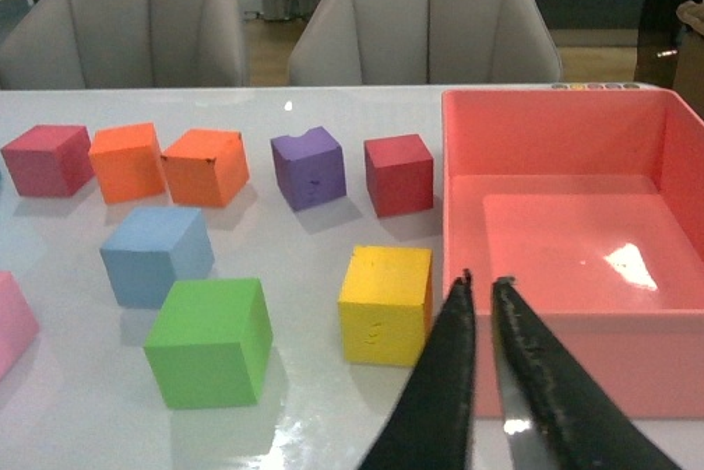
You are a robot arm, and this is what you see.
Q1. Would it be incorrect to say the block @ (207, 347) sits farther from the lens than the purple cube @ (309, 165)?
A1. Yes

Q2. Of the purple cube @ (309, 165) and the block @ (207, 347), is the block @ (207, 347) the one that isn't nearer the camera?
A2. No

Q3. Scanning this photo from top to bottom, which of the purple cube @ (309, 165) or the block @ (207, 347) do you reach last?
A3. The block

